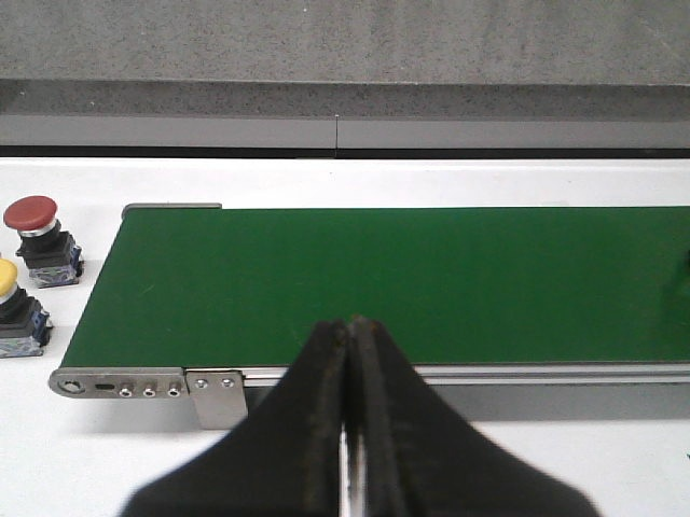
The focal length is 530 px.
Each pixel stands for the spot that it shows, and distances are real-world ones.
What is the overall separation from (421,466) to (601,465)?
0.34m

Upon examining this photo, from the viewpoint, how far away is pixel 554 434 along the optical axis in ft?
1.19

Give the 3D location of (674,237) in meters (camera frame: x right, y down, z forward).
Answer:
(0.251, 0.002, 0.407)

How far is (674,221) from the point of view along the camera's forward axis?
42.2cm

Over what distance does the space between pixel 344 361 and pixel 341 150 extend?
0.50 m

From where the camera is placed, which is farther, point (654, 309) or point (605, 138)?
point (605, 138)

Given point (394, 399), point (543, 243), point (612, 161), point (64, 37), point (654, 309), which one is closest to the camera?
point (394, 399)

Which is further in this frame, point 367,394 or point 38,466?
point 38,466

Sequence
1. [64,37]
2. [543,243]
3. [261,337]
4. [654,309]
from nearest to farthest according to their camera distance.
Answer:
[261,337]
[654,309]
[543,243]
[64,37]

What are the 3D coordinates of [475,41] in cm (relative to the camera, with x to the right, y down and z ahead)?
(14.0, -20.9, 57.3)

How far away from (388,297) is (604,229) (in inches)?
7.24

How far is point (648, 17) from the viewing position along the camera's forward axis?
642 millimetres

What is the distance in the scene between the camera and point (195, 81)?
525 millimetres

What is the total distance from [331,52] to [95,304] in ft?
1.17

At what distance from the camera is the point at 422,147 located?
0.60m

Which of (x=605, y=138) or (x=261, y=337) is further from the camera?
(x=605, y=138)

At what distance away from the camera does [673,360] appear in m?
0.33

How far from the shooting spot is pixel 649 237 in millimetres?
405

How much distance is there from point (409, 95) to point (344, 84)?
0.07 metres

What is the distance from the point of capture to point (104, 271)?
0.36 m

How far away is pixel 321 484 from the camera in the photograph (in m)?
0.07

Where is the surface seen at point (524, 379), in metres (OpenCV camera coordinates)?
(0.108, 0.087, 0.321)

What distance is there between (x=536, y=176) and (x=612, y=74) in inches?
5.18
